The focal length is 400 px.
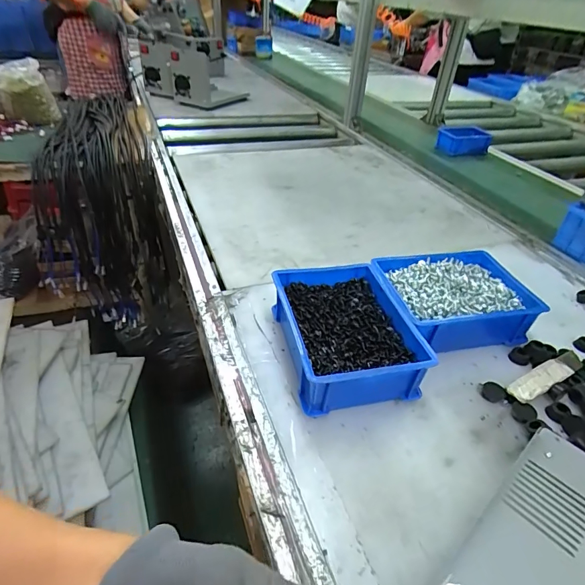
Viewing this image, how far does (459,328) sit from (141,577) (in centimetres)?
40.7

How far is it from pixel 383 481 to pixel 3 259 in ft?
3.90

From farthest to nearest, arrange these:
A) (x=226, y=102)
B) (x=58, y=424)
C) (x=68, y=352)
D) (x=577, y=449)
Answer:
1. (x=226, y=102)
2. (x=68, y=352)
3. (x=58, y=424)
4. (x=577, y=449)

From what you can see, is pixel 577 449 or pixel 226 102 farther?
pixel 226 102

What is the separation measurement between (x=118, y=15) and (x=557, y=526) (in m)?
1.86

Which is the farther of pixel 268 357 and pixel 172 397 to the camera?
pixel 172 397

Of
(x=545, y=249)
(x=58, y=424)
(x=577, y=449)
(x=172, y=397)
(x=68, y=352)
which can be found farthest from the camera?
(x=172, y=397)

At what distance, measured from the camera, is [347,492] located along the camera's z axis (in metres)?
0.37

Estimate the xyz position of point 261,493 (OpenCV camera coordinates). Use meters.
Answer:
(-0.028, 0.182, 0.361)

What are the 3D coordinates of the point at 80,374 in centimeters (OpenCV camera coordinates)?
(-54.0, 21.0, 101.5)

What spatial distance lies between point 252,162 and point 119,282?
517 mm

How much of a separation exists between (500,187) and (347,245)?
2.264 feet

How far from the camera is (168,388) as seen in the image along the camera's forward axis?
132.6 centimetres

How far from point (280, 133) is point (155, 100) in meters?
0.55

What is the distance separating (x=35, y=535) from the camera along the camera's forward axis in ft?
0.86

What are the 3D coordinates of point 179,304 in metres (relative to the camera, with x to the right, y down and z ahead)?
(-0.391, 0.041, 1.376)

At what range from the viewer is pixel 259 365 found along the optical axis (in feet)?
1.59

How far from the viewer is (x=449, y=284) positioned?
1.783 feet

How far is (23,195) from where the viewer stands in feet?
6.03

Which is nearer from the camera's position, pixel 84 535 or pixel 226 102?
pixel 84 535

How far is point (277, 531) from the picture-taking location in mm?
335

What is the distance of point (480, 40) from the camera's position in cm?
235.0

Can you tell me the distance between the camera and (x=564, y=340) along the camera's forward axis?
1.861ft
